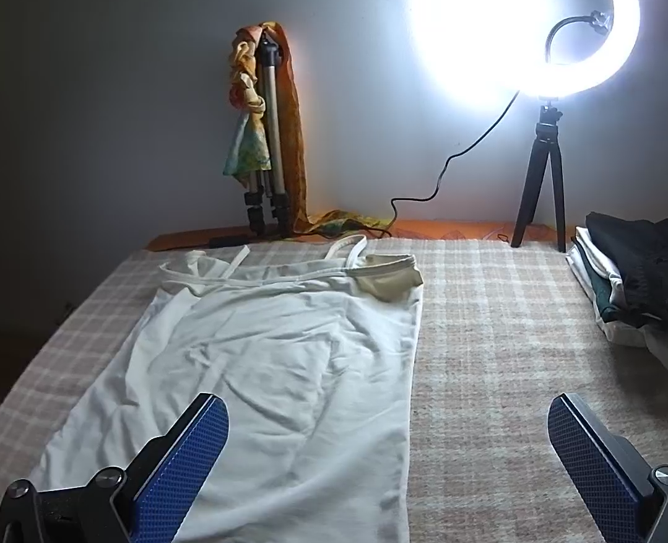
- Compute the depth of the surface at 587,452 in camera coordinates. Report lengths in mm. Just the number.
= 71
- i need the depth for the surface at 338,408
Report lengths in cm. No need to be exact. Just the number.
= 30
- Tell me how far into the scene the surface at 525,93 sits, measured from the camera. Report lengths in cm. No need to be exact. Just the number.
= 46
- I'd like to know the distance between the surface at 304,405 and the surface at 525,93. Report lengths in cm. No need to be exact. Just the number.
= 50
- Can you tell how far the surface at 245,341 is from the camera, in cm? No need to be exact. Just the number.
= 39
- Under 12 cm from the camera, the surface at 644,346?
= No.
